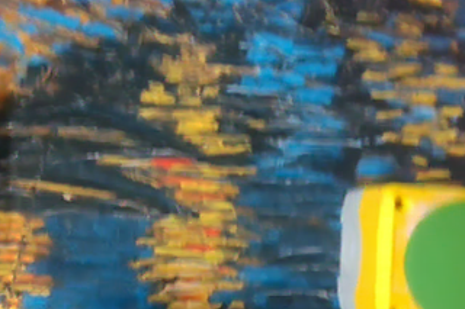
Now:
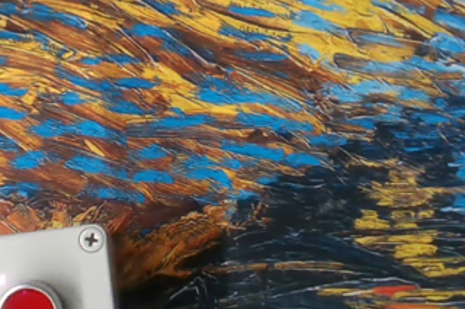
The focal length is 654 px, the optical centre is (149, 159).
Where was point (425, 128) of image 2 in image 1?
[221, 6]
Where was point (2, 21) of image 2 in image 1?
out of view
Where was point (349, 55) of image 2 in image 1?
out of view
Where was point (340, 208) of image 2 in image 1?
[128, 78]
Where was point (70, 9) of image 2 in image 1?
out of view
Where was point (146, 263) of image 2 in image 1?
out of view
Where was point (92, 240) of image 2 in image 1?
out of view
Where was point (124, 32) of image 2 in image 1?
out of view
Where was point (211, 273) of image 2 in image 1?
out of view
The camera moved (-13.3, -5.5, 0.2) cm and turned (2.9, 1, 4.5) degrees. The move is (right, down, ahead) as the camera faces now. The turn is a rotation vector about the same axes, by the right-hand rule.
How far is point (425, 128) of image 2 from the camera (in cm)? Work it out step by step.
Same point in image 1: (221, 6)
Lens distortion: small
Without the rotation = (221, 6) rotated by (-2.9, -1, -4.5) degrees = (198, 36)
Shift in x = 198 − 425 = -227 px
Pixels from centre = 198 − 149 = 49 px
Depth = (focal length × move right − pixels from centre × move ahead) / shift = (654 × (-13.3) − 49 × 0.2) / (-227) = (-8698.2 − 9.8) / (-227) = -8708 / (-227) = 38.4 cm
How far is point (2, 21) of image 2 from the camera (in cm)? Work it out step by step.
Same point in image 1: out of view, so can't triangulate
Estimated depth ≈ 38.6 cm
